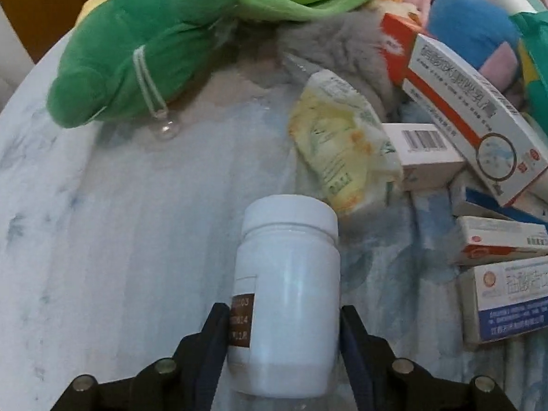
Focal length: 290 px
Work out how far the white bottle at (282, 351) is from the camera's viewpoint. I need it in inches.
3 inches
